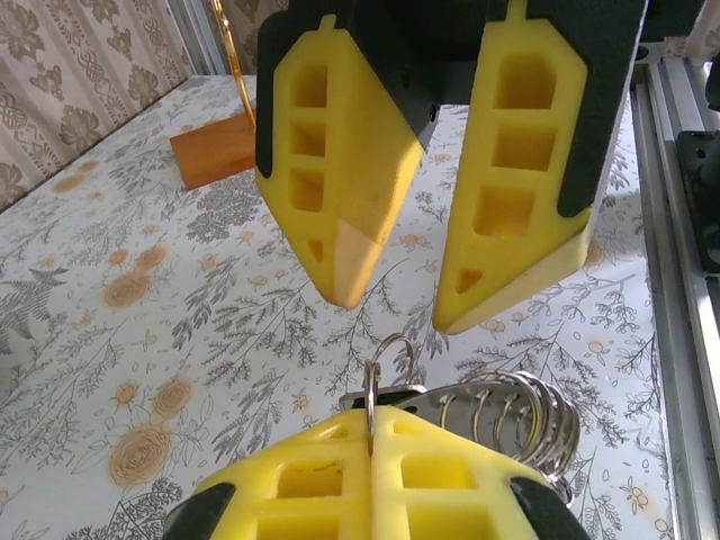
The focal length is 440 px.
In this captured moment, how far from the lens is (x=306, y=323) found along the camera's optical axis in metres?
0.346

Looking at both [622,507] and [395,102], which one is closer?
[395,102]

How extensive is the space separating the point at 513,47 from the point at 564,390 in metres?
0.250

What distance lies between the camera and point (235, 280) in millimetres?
393

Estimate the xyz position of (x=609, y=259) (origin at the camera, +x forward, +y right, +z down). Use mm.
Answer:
(349, 197, -9)

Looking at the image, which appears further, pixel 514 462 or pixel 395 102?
pixel 395 102

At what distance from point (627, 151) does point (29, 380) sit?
1.919 feet

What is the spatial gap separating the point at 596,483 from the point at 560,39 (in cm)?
24.3

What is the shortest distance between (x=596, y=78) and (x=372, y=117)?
0.051 m

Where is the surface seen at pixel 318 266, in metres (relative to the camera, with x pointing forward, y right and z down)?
(0.104, -0.011, -0.001)

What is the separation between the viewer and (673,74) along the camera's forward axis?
54.6 centimetres

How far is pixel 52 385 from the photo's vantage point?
33.7 cm

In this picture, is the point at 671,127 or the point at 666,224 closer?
the point at 666,224

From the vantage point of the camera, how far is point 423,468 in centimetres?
7.2

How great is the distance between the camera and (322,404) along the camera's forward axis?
295mm

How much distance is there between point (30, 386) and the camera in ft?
1.113

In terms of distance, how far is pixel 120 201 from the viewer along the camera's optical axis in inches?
20.34
